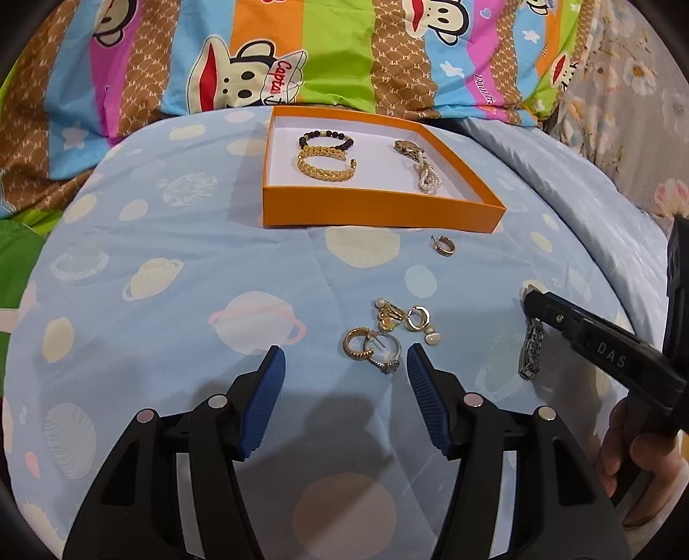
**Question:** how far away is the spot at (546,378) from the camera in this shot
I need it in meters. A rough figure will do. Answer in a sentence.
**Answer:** The spot at (546,378) lies at roughly 0.14 m from the camera.

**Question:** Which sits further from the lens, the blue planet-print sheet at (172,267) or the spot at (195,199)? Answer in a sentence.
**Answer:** From the camera's viewpoint, the farther of the spot at (195,199) and the blue planet-print sheet at (172,267) is the spot at (195,199).

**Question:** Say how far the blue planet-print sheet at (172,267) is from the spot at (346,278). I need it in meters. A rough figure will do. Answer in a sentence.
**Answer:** Measured in 3D, the distance from the blue planet-print sheet at (172,267) to the spot at (346,278) is 0.11 m.

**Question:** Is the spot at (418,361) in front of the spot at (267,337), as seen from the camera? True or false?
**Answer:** True

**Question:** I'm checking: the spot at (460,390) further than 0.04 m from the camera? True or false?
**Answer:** True

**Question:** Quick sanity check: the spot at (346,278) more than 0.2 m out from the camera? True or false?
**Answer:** False

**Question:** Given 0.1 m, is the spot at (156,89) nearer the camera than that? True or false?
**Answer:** False

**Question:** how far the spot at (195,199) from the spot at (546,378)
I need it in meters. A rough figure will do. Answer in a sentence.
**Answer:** The vector from the spot at (195,199) to the spot at (546,378) has a length of 0.31 m.

